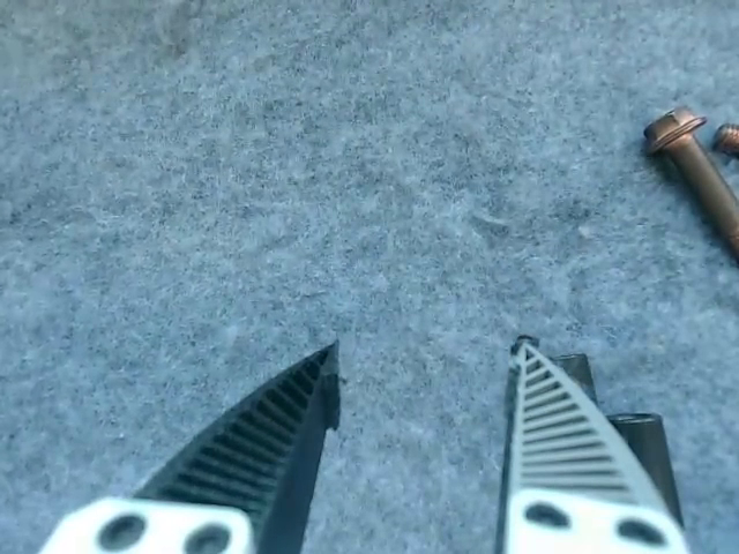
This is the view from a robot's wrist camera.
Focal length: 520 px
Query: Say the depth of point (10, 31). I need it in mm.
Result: Somewhere near 228 millimetres.
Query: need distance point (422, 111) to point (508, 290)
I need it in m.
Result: Close to 0.076 metres.
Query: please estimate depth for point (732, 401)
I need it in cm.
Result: I'd estimate 17.1 centimetres.
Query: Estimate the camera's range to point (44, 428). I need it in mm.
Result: Somewhere near 190 millimetres.
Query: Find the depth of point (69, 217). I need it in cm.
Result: It's roughly 20.6 centimetres from the lens.
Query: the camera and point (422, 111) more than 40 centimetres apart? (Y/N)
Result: N
